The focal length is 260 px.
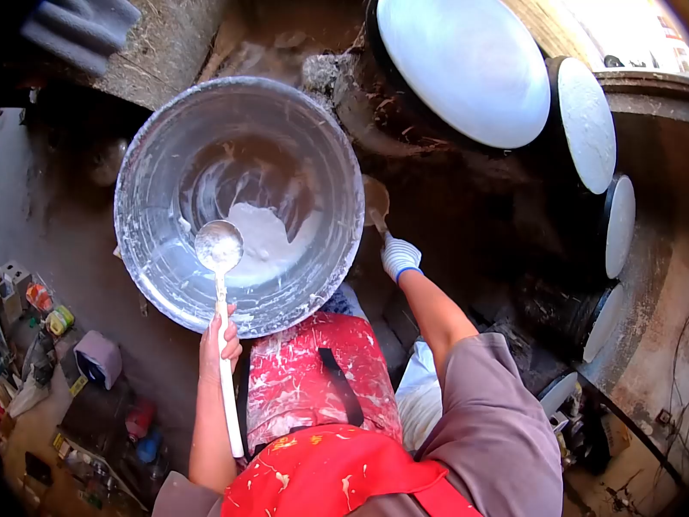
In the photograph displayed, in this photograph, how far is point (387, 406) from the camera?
0.47 metres

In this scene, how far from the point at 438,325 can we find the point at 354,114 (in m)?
0.51

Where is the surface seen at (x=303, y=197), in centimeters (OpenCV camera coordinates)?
(-10.0, -14.9, 62.7)

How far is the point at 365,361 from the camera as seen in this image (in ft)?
1.86

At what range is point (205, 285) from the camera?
591 millimetres

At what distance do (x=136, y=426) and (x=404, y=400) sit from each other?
1.53 metres

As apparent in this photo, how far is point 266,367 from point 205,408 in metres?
0.20

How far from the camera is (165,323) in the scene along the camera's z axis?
47.54 inches

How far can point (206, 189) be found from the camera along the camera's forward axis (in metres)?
0.58

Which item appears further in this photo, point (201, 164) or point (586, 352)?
point (586, 352)

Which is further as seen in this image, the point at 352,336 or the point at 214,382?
the point at 352,336

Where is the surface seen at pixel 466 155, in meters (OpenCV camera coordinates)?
(0.412, -0.353, 0.780)

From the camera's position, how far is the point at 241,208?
23.93 inches

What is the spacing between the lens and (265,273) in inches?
25.39

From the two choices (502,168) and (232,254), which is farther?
(502,168)

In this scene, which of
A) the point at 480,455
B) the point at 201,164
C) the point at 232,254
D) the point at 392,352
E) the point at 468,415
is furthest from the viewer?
the point at 392,352

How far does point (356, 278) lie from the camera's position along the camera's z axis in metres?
1.26

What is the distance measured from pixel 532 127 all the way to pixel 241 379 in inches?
29.98

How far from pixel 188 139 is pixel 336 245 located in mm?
433

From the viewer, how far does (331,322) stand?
0.68 meters

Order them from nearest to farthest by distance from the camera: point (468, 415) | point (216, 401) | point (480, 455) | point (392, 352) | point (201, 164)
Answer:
point (480, 455) < point (468, 415) < point (216, 401) < point (201, 164) < point (392, 352)

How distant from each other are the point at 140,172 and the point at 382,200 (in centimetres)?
63.3

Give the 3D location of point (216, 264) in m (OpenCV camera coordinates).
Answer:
(-0.242, 0.009, 0.456)
